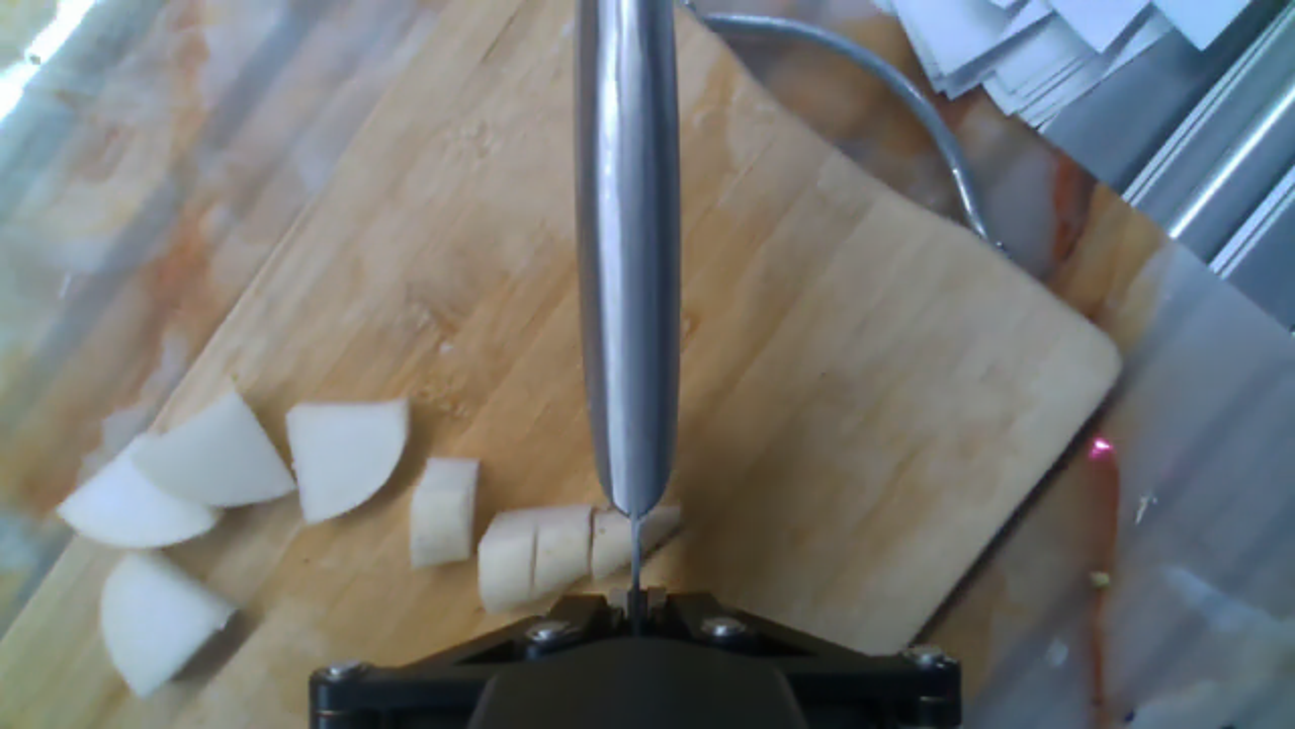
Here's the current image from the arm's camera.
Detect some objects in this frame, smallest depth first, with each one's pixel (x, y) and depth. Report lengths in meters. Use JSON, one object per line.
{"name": "white vegetable piece", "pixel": [442, 503], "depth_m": 0.262}
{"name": "white vegetable piece", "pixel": [506, 549], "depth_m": 0.262}
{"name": "white vegetable piece", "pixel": [563, 535], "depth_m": 0.265}
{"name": "white vegetable piece", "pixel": [221, 456], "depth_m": 0.269}
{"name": "white vegetable piece", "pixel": [120, 507], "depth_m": 0.270}
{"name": "white vegetable piece", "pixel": [152, 614], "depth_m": 0.275}
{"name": "white vegetable piece", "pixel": [344, 454], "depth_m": 0.278}
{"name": "white vegetable piece", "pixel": [612, 531], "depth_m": 0.280}
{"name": "wooden cutting board", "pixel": [871, 389], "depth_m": 0.290}
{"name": "white paper", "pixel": [1047, 53], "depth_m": 0.290}

